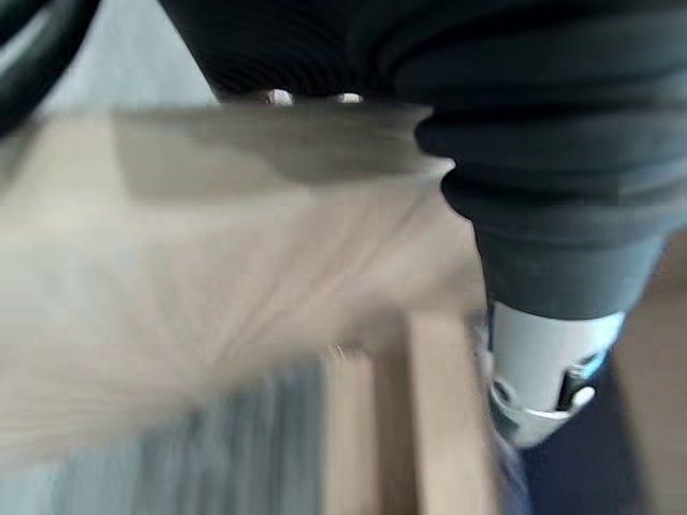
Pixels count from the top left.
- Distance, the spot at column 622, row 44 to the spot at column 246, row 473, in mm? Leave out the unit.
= 815
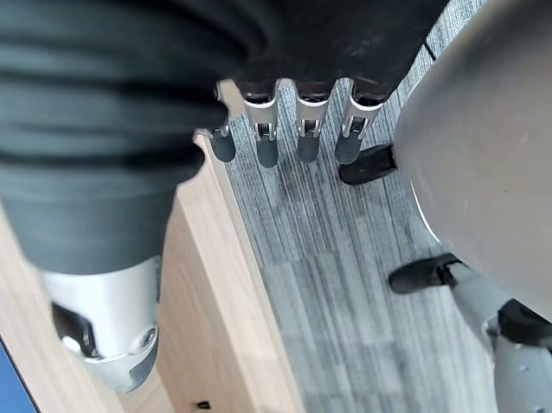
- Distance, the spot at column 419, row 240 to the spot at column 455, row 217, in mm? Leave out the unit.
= 535
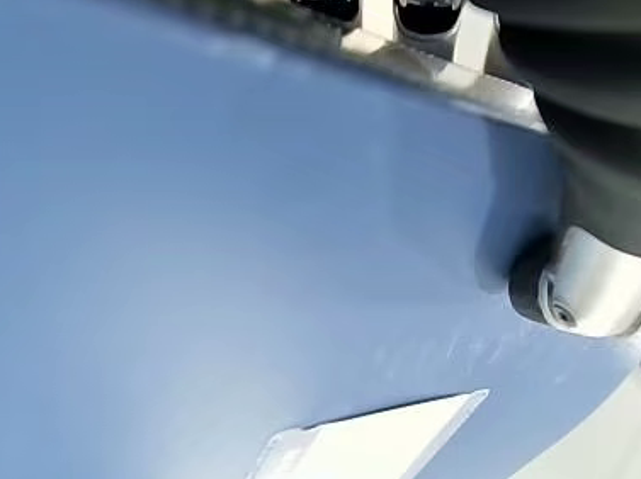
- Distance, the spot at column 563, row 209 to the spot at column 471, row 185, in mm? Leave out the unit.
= 16
